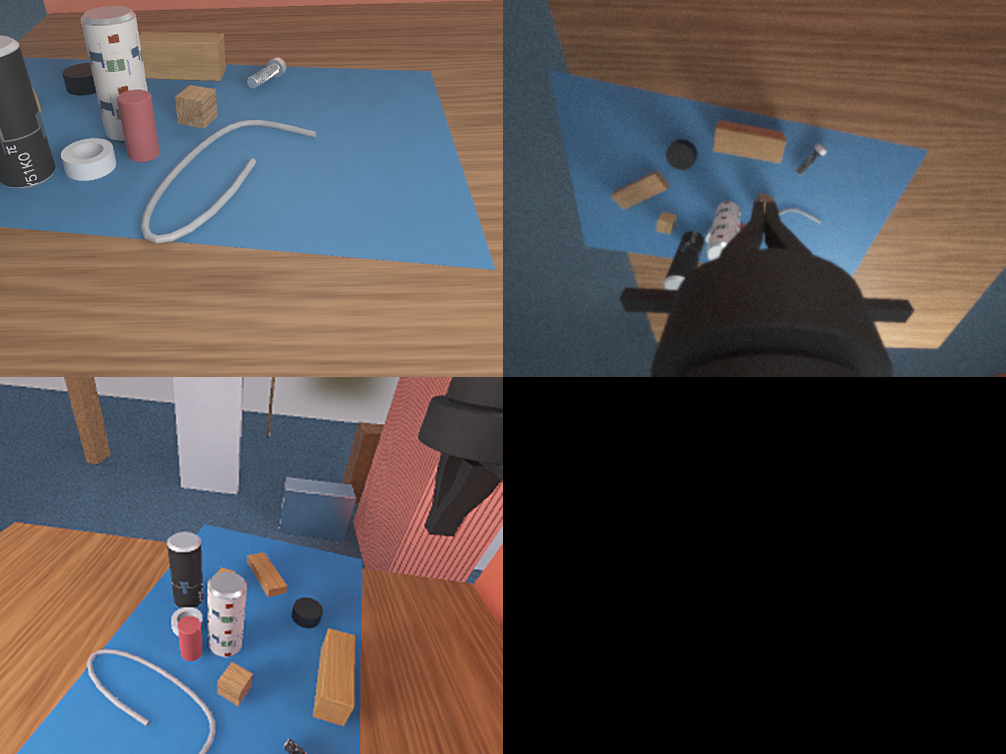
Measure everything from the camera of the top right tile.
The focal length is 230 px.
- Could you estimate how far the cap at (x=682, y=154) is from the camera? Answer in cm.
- 41.1 cm
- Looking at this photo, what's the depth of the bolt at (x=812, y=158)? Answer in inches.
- 16.5 in
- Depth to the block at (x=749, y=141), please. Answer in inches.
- 14.6 in
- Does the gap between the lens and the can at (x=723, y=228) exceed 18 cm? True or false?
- true
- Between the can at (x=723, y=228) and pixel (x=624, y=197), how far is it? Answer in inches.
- 8.8 in
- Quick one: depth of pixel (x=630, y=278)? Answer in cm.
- 153.3 cm
